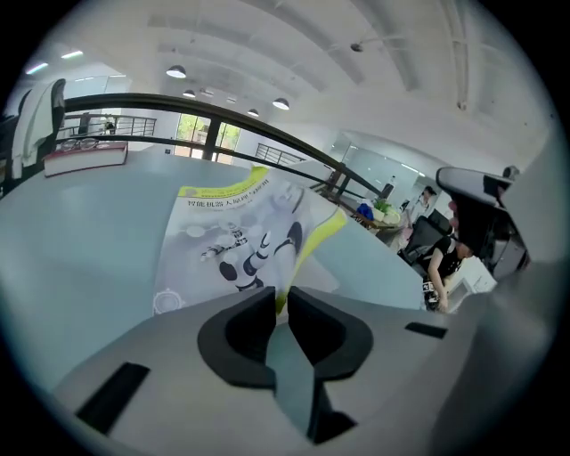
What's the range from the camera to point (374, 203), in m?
0.995 m
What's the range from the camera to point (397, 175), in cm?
358.6 cm
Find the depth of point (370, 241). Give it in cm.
43.8 cm
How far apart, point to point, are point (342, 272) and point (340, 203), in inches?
34.9 in
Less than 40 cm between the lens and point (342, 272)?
yep
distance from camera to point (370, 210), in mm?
895 mm
